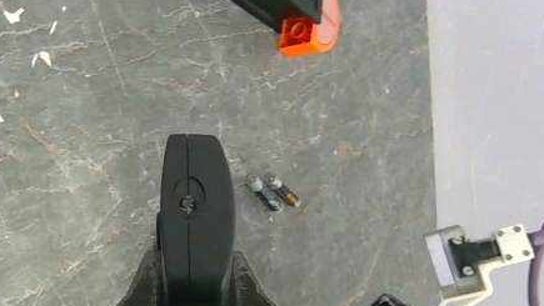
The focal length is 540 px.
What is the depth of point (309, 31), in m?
0.427
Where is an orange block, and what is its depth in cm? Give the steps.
Position in the image: (305, 38)
Endpoints: (287, 56), (338, 3)
Apparent span = sqrt((338 - 287)^2 + (56 - 3)^2) = 74 px
True span: about 6.3 cm
Depth = focal length * true span / apparent span = 540 * 6.3 / 74 = 46.0 cm
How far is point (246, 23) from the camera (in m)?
0.407
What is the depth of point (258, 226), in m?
0.418
